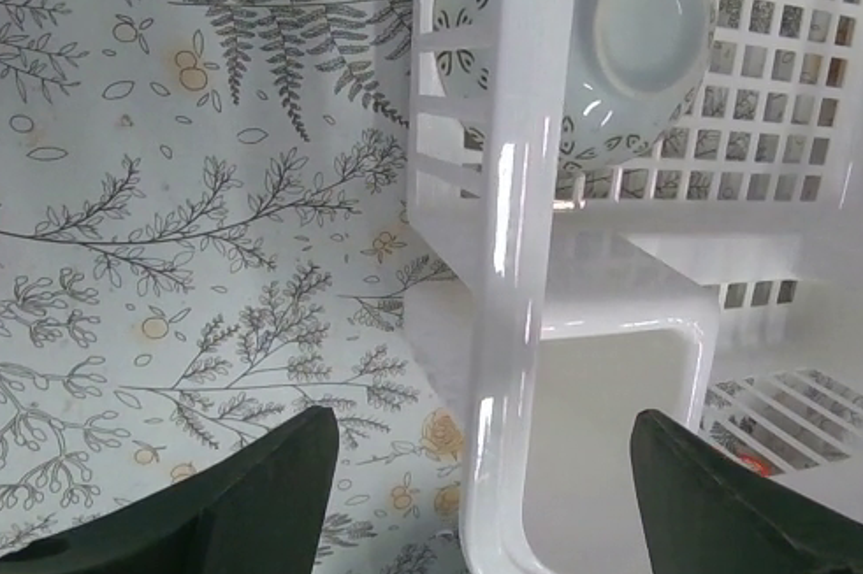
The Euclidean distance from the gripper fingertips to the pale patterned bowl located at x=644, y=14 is 16.2 centimeters.
